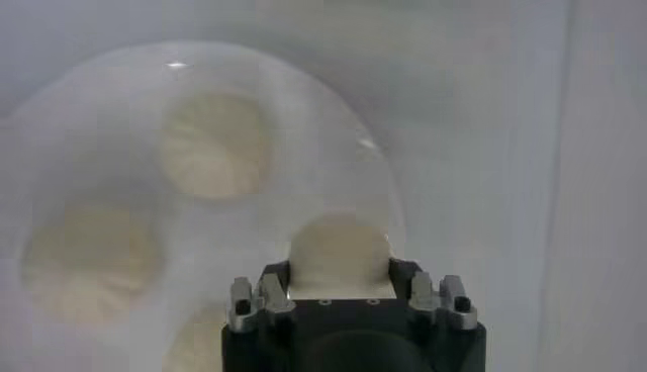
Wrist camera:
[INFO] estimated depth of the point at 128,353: 244 millimetres.
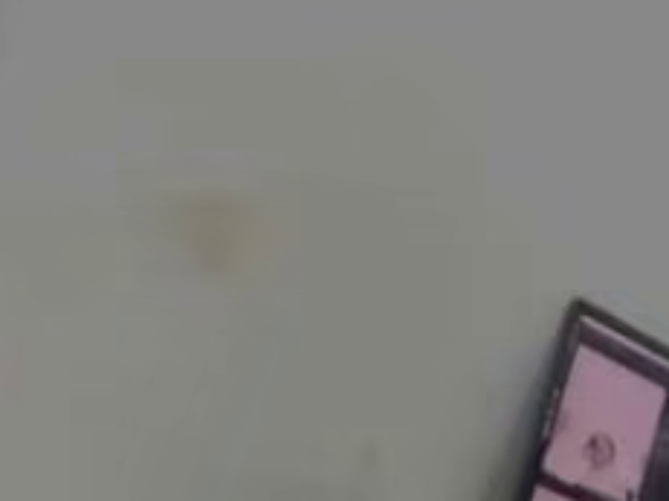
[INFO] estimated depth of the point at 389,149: 796 millimetres.
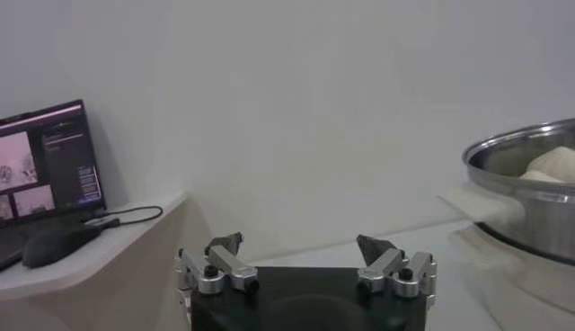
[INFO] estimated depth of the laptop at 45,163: 645 millimetres.
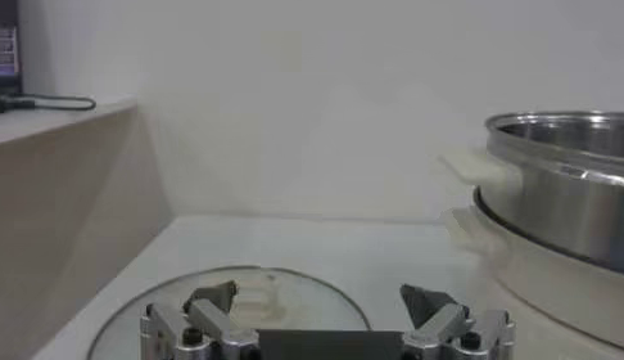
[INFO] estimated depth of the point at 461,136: 685 millimetres.
